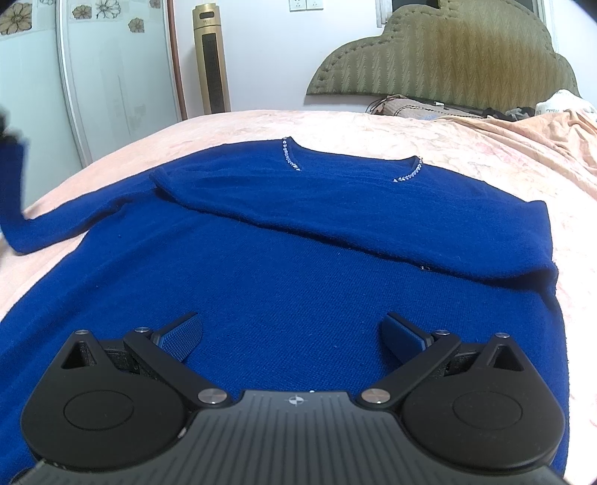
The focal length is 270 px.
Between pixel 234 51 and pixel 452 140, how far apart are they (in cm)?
132.3

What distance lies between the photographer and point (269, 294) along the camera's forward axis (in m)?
0.171

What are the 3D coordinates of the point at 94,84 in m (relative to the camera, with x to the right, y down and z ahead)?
(-0.791, -0.657, 0.739)

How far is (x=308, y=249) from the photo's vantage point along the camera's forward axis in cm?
20.6

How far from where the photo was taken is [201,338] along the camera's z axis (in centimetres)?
13.8

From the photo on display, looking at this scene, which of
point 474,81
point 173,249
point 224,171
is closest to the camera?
point 173,249

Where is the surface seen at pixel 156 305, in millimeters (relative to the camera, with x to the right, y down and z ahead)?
(-92, 37, 167)

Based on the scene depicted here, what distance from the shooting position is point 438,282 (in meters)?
0.165

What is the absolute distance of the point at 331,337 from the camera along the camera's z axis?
143mm

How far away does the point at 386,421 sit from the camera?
4.8 centimetres

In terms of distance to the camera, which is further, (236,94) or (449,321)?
(236,94)

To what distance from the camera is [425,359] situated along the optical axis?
7.2 centimetres

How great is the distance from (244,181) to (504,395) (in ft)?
1.016

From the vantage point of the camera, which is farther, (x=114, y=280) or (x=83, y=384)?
(x=114, y=280)

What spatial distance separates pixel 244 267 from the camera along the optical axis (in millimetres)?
195

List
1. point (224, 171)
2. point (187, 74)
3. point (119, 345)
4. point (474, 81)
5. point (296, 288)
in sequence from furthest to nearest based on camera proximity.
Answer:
point (187, 74) > point (474, 81) > point (224, 171) > point (296, 288) > point (119, 345)

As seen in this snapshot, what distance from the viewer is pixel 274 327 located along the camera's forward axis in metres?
0.151

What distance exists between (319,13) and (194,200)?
1.413 metres

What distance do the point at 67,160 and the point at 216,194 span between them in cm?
89.9

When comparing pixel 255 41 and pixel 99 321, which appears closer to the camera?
pixel 99 321

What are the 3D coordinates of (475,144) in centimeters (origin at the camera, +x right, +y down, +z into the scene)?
(35.8, -20.9, 43.5)

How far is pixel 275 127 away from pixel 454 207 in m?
0.410

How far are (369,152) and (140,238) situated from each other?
32.4cm
